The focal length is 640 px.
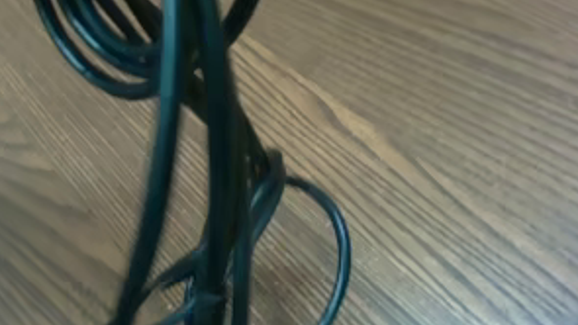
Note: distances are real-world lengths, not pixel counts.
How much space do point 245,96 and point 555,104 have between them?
0.599ft

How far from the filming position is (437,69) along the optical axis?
0.414 meters

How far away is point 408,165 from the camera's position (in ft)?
1.250

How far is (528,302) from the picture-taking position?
1.093ft

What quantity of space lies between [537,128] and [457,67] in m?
0.061

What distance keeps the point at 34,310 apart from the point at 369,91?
9.64 inches

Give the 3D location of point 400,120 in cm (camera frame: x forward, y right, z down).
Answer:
(39.7, 6.5, -2.6)

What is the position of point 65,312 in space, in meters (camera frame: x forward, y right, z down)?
(0.358, -0.130, 0.087)

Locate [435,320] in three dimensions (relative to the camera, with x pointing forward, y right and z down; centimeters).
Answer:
(33.3, 7.0, 7.7)

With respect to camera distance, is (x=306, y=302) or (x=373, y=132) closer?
(x=306, y=302)

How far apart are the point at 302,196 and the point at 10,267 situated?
186 mm

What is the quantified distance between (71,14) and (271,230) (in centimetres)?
23.6

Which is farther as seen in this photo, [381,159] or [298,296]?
[381,159]

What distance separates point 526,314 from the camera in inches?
13.02

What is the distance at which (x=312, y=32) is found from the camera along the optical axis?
1.458ft

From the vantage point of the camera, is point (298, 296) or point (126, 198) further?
point (126, 198)

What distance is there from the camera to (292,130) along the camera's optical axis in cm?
40.4

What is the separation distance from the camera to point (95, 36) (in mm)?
149

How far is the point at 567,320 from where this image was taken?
0.327 m

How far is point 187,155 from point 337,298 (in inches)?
5.19

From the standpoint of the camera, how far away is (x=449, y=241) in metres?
0.354
